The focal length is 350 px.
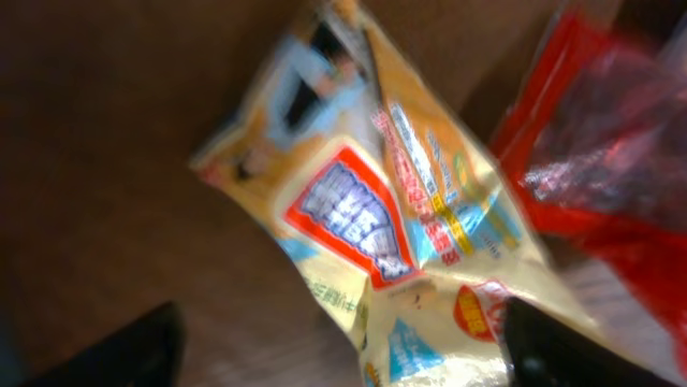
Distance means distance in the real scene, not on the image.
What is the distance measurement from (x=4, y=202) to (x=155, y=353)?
28.0 centimetres

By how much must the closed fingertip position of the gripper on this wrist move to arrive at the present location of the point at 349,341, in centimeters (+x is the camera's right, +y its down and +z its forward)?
(0.4, 6.1, 12.9)

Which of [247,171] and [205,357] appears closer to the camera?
[247,171]

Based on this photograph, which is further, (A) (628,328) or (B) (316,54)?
(A) (628,328)

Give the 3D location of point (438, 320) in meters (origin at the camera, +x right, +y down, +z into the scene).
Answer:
(0.046, 0.062, 0.172)

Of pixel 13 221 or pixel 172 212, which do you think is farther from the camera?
pixel 13 221

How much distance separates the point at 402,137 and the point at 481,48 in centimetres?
7.7

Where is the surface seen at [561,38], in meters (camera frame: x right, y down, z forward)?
(0.107, -0.077, 0.171)

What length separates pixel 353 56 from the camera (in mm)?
141

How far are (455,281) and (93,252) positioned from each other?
25.1 cm

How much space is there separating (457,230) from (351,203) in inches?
2.05

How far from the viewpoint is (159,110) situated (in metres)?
0.23

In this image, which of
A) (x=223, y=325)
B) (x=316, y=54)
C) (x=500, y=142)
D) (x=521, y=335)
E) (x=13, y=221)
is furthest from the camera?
(x=13, y=221)

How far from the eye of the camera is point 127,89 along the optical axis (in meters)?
0.23

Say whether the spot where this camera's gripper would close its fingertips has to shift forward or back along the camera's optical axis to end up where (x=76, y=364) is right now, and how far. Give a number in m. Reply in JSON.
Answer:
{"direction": "back", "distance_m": 0.034}

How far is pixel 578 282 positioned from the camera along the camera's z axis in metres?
0.19

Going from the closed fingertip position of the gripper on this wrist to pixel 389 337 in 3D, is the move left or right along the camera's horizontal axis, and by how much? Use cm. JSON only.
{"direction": "right", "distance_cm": 2.4}

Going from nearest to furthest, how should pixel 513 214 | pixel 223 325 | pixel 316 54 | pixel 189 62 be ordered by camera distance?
pixel 316 54 → pixel 513 214 → pixel 189 62 → pixel 223 325

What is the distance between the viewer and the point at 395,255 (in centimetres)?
18.0

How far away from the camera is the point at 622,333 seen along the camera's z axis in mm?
192

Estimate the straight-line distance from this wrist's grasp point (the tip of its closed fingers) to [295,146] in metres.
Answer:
0.09

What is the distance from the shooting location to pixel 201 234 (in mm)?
233

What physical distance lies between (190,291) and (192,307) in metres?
0.01

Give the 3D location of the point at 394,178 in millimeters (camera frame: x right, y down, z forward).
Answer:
(23, -7, 165)

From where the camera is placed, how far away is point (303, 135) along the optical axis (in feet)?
0.51

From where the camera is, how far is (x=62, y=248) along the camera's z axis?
25.7 cm

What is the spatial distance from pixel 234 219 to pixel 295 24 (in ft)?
0.41
